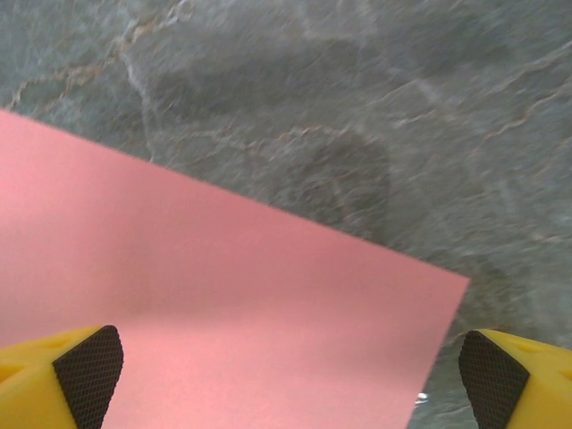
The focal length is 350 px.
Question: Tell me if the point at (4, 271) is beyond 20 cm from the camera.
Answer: no

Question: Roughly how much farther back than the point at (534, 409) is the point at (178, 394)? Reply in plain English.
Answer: Depth difference is 4.5 cm.

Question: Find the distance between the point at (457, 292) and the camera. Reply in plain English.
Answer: Roughly 9.8 cm from the viewpoint.

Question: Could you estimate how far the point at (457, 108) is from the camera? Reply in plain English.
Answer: Depth: 9.4 cm.

